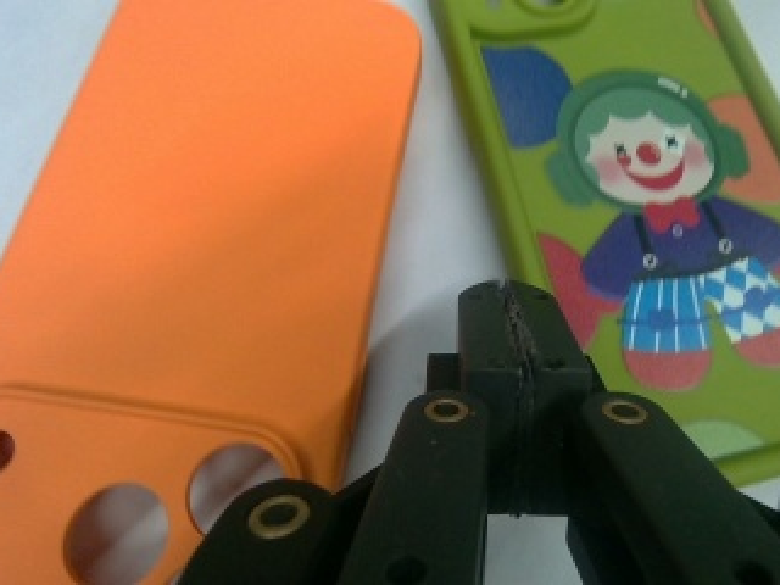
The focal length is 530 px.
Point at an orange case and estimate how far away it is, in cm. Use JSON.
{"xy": [166, 340], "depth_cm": 9.9}
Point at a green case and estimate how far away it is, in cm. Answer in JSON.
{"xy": [669, 223], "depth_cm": 11.3}
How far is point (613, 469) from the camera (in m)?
0.058
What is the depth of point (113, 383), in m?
0.096
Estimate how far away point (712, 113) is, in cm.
12.4
